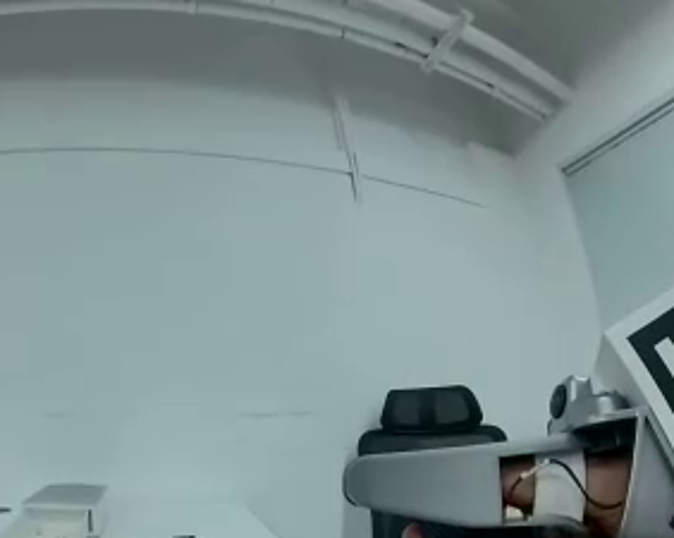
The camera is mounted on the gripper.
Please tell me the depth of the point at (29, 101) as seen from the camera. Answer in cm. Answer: Close to 124.1 cm.
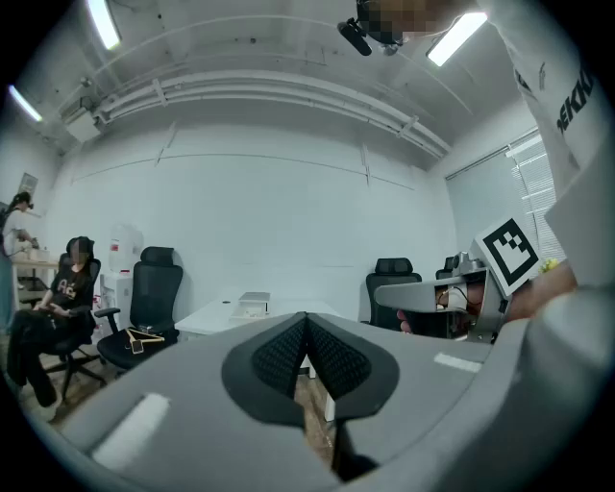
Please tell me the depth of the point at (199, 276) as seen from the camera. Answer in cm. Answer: Close to 106.1 cm.
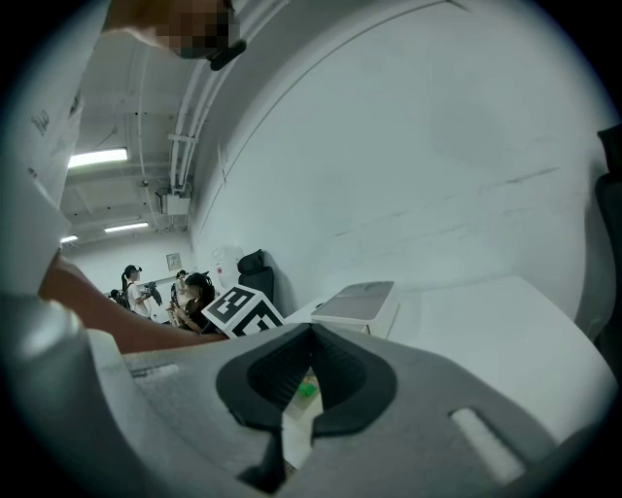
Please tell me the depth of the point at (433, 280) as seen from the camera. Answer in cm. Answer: Close to 45.1 cm.
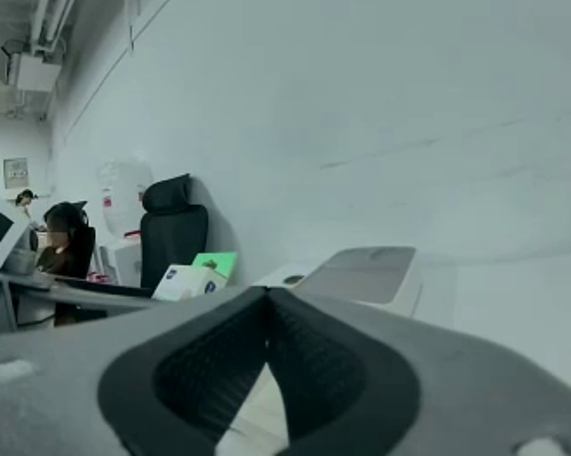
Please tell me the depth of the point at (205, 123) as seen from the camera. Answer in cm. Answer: Close to 101.6 cm.
